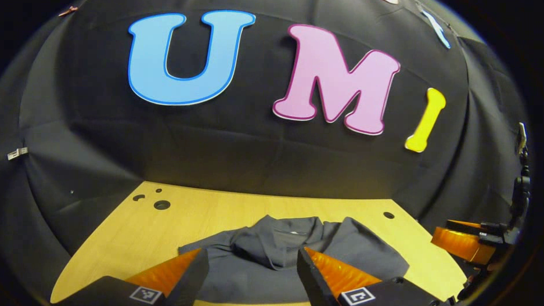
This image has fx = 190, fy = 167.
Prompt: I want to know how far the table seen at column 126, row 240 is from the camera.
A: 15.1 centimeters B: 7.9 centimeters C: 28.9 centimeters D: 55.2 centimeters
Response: C

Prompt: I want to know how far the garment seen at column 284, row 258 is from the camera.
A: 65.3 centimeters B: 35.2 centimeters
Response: B

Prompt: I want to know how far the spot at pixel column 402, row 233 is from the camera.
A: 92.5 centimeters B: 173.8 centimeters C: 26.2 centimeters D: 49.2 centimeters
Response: D

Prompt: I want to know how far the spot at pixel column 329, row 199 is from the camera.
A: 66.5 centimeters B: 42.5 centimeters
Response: A

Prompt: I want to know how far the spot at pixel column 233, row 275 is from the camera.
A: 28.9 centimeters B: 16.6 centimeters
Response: A

